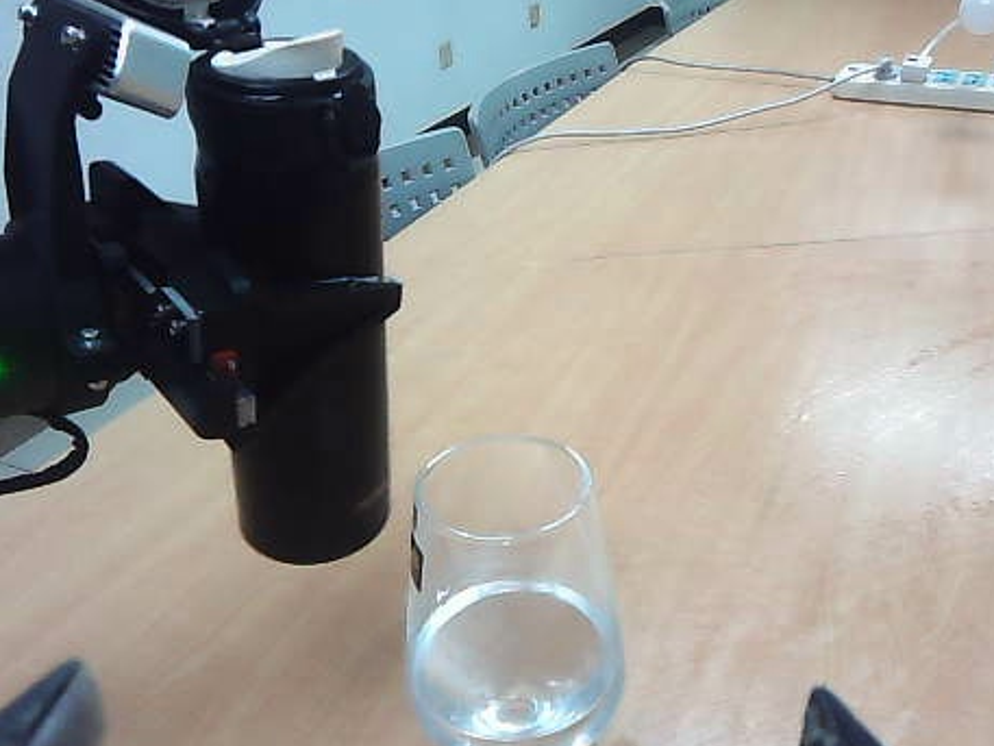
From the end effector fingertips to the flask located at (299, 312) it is 26.7cm.
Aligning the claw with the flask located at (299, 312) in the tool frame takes 7.9cm left and 10.2cm down.
